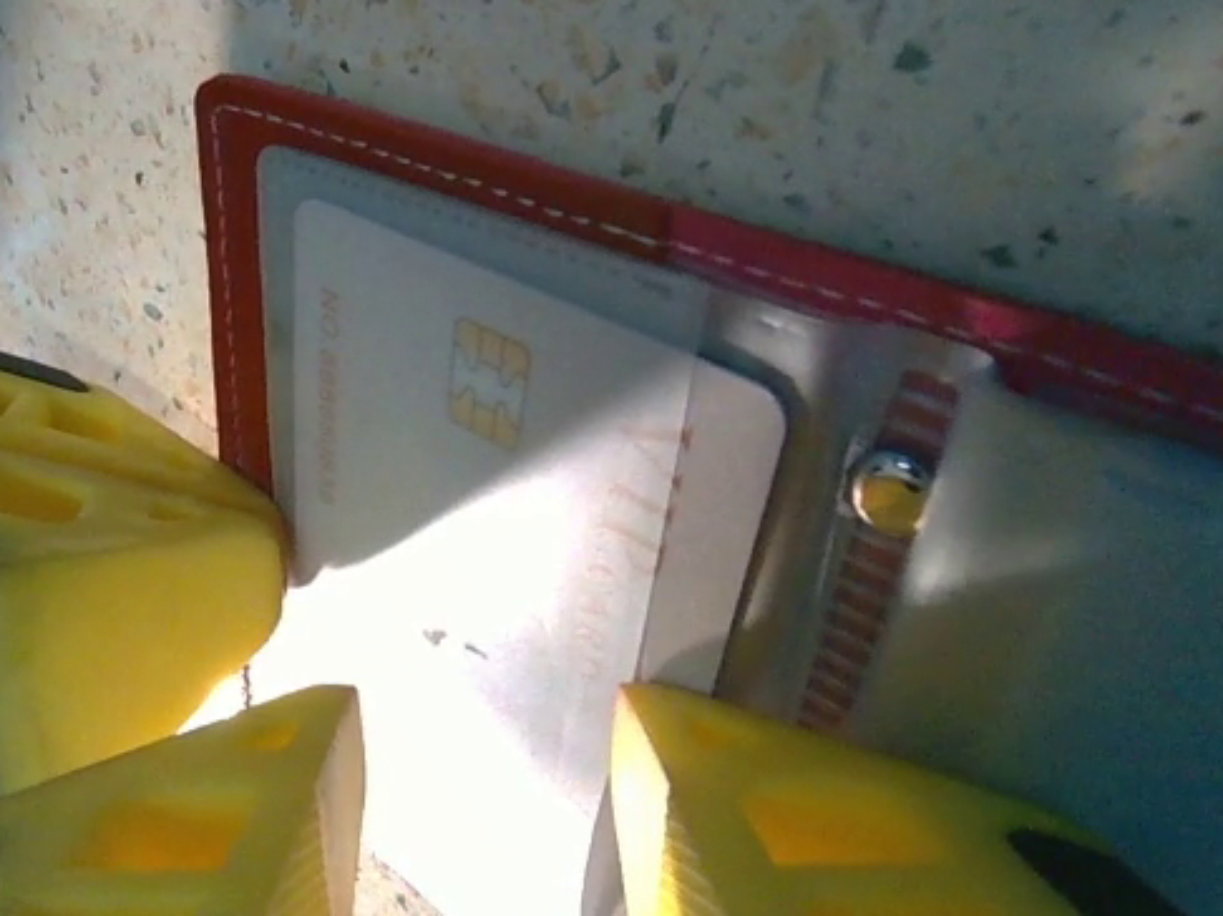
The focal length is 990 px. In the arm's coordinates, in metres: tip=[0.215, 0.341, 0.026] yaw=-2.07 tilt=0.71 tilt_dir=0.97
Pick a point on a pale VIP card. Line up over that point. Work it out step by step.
Pale VIP card: pixel (489, 431)
Spot straight below the gripper: (545, 684)
Gap right in the image ≈ -0.007 m
Gap up in the image ≈ 0.026 m
Image right, in the arm's axes = (cos(yaw), sin(yaw)) = (cos(-2.07), sin(-2.07)) = (-0.479, -0.878)
Image up, in the arm's axes = (-sin(yaw), cos(yaw)) = (0.878, -0.479)
Move = gap right * image right + gap up * image up = -0.007 * (-0.479, -0.878) + 0.026 * (0.878, -0.479) = (0.026, -0.006) m
Target = tip + move = (0.215, 0.341) + (0.026, -0.006) = (0.241, 0.335) m
Distance to move = sqrt(0.026^2 + (-0.006)^2) = 0.027 m
Lined up to begin with (within 0.02 m)? 0.027 >= 0.02, so no
